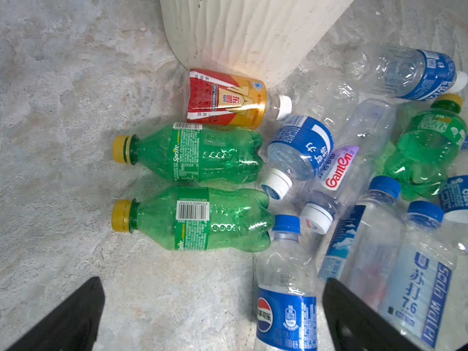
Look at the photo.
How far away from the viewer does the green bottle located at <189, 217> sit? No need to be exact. 21 centimetres.
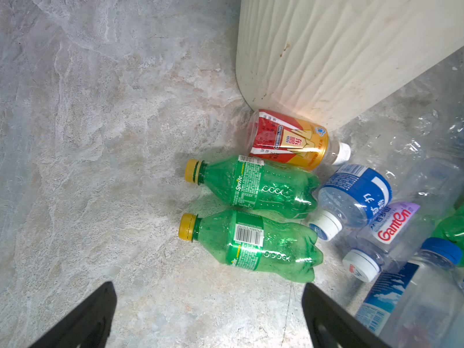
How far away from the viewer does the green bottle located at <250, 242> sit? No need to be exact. 21 centimetres.
